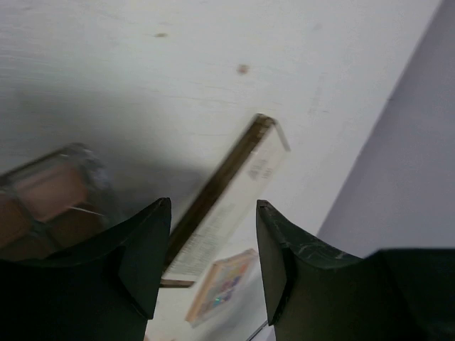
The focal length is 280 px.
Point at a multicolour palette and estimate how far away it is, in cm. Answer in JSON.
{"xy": [226, 276], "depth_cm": 28.3}
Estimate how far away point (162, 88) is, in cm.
11.5
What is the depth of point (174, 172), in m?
0.148
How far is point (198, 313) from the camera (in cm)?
27.8
